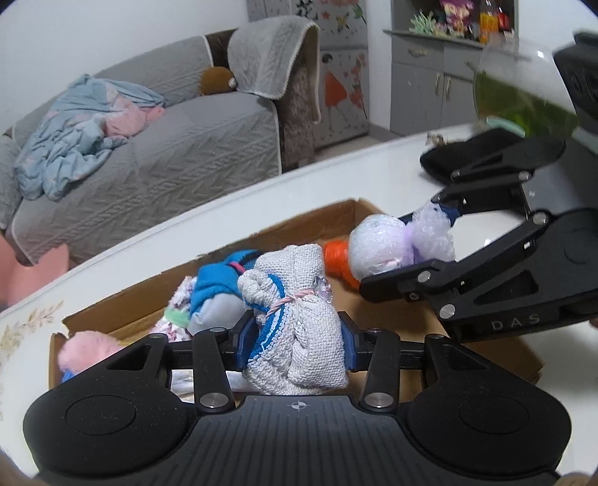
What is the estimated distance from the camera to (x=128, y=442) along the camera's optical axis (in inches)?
1.49

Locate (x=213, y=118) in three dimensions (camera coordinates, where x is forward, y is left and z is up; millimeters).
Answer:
(928, 316, 502)

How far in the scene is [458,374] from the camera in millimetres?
63

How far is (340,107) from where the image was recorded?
1.38m

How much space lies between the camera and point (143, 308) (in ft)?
0.72

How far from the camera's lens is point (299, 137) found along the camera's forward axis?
1.15m

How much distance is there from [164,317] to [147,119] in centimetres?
119.1

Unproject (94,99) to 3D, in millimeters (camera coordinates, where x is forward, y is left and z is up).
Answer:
(880, 938, 705)

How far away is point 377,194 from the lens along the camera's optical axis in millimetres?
350

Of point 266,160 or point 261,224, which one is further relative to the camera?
point 266,160

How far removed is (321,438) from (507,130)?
1.506ft

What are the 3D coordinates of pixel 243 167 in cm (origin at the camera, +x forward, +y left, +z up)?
(104.8, 21.4, 33.5)

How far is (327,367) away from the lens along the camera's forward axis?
11.3 centimetres

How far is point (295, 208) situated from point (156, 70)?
4.367 feet

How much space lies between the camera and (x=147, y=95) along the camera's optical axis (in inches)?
42.12

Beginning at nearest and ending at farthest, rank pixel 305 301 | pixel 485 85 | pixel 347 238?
1. pixel 305 301
2. pixel 347 238
3. pixel 485 85

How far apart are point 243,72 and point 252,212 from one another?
1.05 metres

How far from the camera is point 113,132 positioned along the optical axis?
34.23 inches

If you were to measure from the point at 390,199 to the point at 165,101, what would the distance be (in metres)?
1.34

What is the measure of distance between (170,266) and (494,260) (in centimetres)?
29.8

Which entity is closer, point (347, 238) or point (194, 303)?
point (194, 303)

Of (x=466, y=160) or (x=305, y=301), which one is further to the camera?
(x=466, y=160)

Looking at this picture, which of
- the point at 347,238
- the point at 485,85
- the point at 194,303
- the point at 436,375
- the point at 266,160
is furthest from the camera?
the point at 266,160
